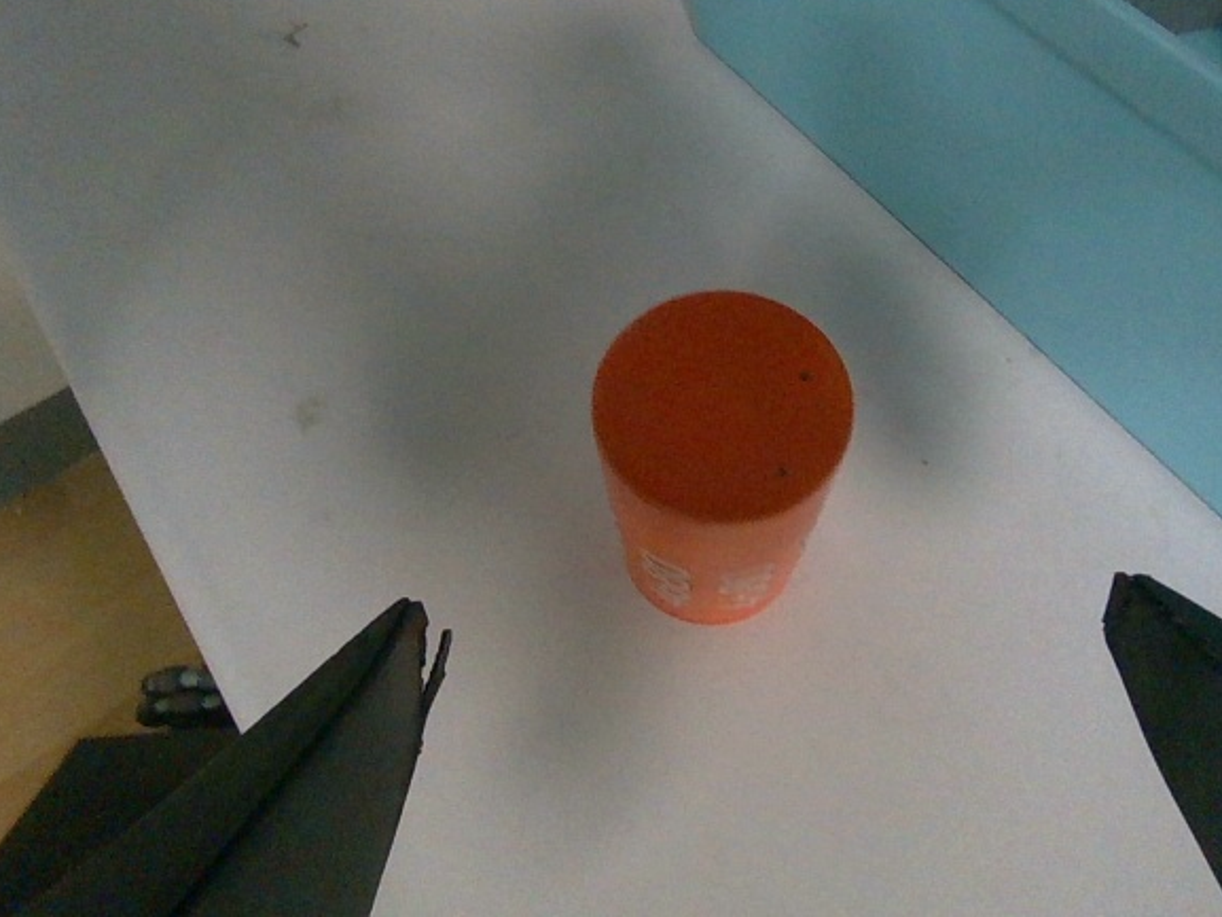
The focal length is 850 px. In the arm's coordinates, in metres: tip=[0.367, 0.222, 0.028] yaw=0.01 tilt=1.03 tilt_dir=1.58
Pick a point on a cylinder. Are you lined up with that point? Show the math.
Cylinder: pixel (723, 447)
Spot straight below the gripper: (694, 741)
Error right in the picture: about 0.001 m
Error up in the picture: about 0.035 m
Picture right, in the arm's axes = (cos(yaw), sin(yaw)) = (cos(0.01), sin(0.01)) = (1.000, 0.010)
Picture up, in the arm's axes = (-sin(yaw), cos(yaw)) = (-0.010, 1.000)
Move = error right * picture right + error up * picture up = 0.001 * (1.000, 0.010) + 0.035 * (-0.010, 1.000) = (0.001, 0.035) m
Goal = tip + move = (0.367, 0.222) + (0.001, 0.035) = (0.368, 0.257) m
Distance to move = sqrt(0.001^2 + 0.035^2) = 0.035 m
Lined up (within 0.02 m)? 0.035 >= 0.02, so no
